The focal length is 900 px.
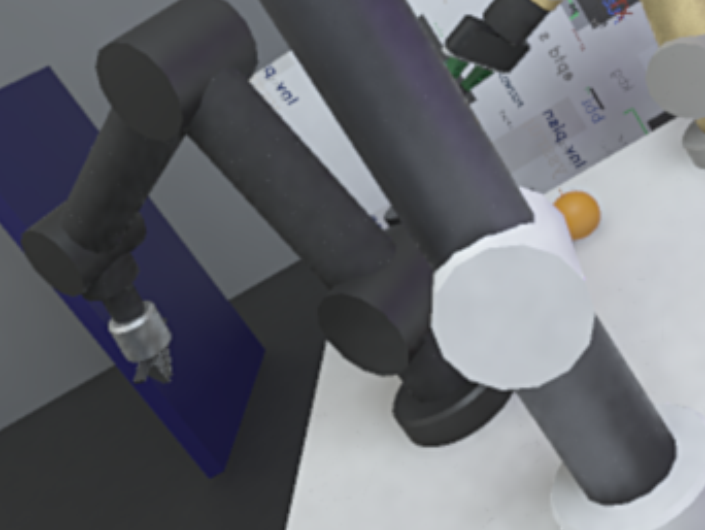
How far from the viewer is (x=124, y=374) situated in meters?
2.785

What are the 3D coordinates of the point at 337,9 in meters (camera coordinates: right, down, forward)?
(-0.008, -0.140, 0.486)

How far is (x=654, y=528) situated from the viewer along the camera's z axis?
0.574 m

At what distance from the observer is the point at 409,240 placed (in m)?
0.852

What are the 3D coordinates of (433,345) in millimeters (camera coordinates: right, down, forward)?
(77, 74, 846)

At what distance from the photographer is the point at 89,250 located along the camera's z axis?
1.080 meters

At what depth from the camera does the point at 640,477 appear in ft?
1.938

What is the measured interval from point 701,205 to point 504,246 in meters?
0.512

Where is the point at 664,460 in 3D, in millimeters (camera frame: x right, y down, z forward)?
(206, 128, 597)

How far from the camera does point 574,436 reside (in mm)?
585

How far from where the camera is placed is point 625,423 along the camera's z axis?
581 millimetres

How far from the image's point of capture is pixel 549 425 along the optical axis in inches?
23.27

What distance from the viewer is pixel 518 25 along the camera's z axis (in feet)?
3.603
